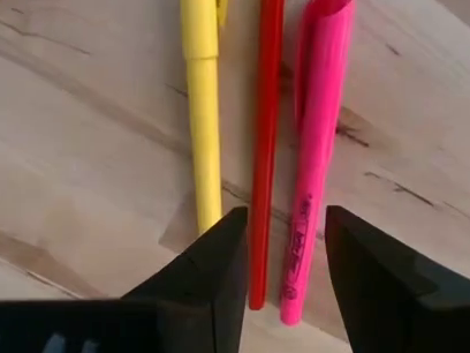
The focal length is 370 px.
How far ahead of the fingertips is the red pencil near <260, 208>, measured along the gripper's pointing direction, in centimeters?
3.3 centimeters
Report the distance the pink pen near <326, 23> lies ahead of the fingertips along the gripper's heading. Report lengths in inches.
1.0 inches
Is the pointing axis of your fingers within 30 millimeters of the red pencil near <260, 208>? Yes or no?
Yes
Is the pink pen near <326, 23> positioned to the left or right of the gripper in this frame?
Right
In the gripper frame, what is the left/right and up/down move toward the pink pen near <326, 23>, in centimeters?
1.1 centimeters to the right and 5.4 centimeters up
